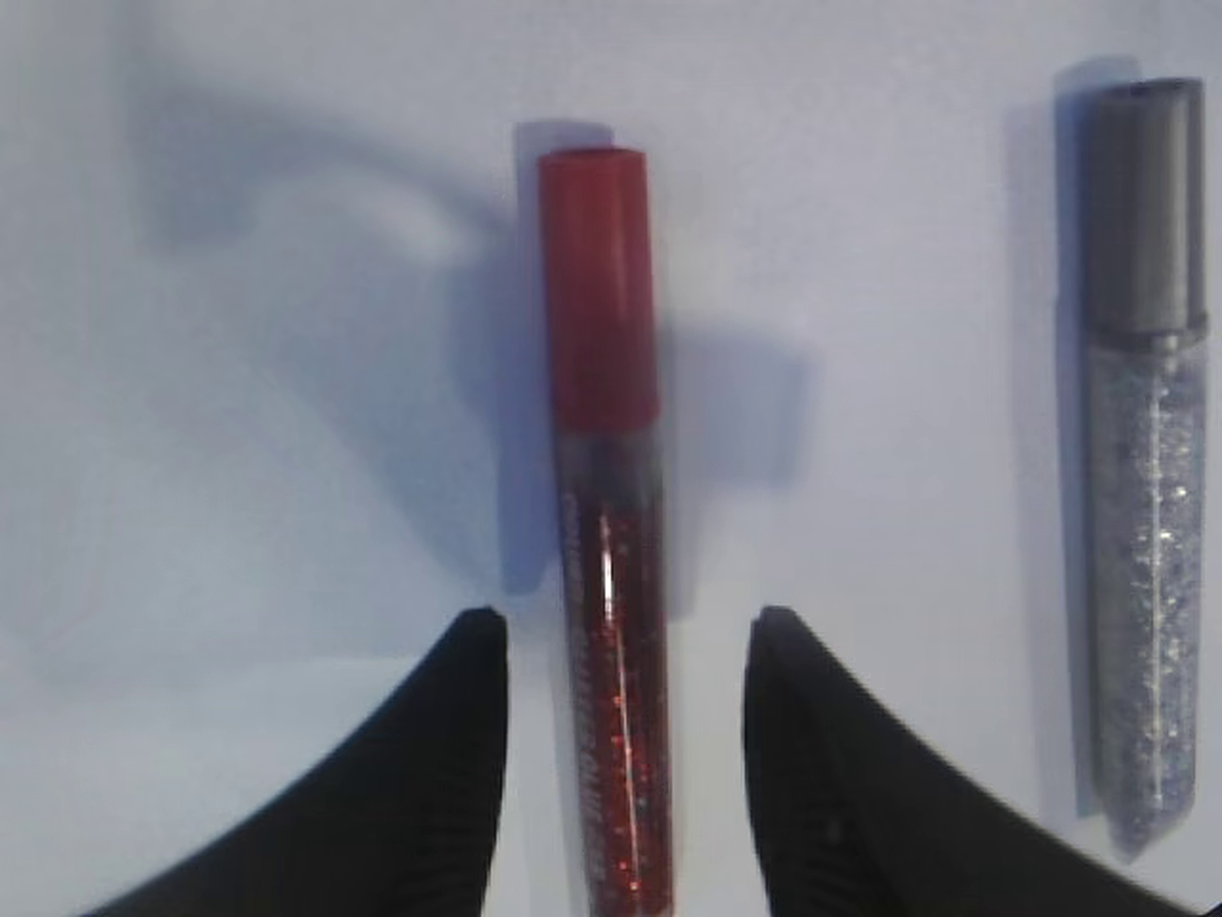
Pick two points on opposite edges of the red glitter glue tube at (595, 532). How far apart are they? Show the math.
Physical size: about 1.3 cm
Endpoints: (559, 535), (662, 529)
Size in pixels = sqrt((662 - 559)^2 + (535 - 529)^2) = 103 px
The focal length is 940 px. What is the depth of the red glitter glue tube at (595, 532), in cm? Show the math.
Depth = focal length * physical size / size in pixels = 940 * 1.3 / 103 = 11.9 cm
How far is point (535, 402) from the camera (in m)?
0.122
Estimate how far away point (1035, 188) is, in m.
0.122
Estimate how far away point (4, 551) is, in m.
0.118
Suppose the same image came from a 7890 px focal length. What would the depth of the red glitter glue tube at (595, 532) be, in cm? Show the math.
Depth = focal length * physical size / size in pixels = 7890 * 1.3 / 103 = 99.6 cm
